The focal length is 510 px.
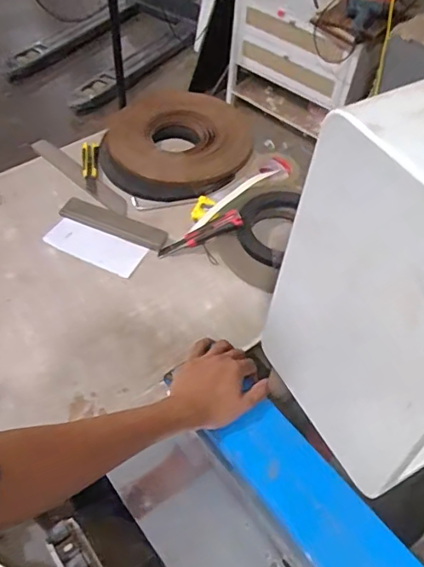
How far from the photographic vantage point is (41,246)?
1026mm

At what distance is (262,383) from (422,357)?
39.7 centimetres

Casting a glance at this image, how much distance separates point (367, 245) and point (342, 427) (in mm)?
199

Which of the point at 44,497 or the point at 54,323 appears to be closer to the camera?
the point at 44,497

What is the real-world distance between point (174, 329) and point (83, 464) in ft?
1.287

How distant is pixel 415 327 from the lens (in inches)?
13.67

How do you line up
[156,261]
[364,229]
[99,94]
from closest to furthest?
[364,229] < [156,261] < [99,94]

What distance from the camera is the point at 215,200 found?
110.7cm

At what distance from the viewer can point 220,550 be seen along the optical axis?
732 millimetres

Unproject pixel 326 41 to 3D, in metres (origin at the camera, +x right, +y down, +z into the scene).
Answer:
(0.541, -1.145, 2.374)

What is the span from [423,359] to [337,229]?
4.29 inches

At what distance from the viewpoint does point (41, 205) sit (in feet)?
3.650

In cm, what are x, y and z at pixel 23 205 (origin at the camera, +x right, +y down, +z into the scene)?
(-42.1, -17.3, 111.1)

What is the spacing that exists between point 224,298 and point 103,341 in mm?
239

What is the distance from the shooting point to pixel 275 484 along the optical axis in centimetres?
69.0

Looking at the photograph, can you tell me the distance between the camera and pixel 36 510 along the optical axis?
54.5cm

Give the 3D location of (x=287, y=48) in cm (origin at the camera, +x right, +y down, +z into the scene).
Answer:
(37.1, -115.8, 246.5)

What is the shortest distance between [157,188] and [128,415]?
64.5 centimetres

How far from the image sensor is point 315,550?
2.208 feet

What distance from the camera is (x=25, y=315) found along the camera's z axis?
0.939 m

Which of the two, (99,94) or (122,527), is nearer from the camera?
(122,527)

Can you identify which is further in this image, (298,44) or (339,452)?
(298,44)

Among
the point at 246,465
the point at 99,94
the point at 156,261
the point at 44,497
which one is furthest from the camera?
the point at 99,94
